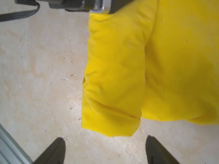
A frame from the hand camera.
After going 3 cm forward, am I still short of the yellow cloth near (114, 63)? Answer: Yes.
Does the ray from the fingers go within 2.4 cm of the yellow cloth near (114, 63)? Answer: No.
